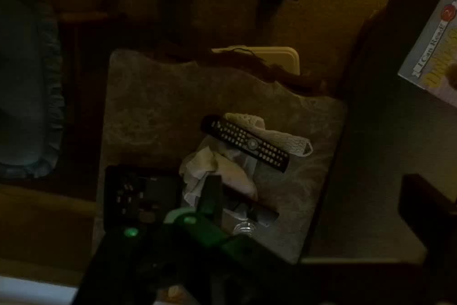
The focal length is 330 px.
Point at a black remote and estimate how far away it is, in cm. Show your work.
Location: (219, 127)
Opposite edges: (202, 119), (288, 163)
Span in pixels = sqrt((288 - 202)**2 + (163 - 119)**2) = 97 px
Physical span ~ 21.9 cm
Distance from the camera = focal length * physical span / span in pixels = 330 * 21.9 / 97 = 74.5 cm
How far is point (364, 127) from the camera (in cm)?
69.0
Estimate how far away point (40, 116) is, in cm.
86.2
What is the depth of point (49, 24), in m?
0.81
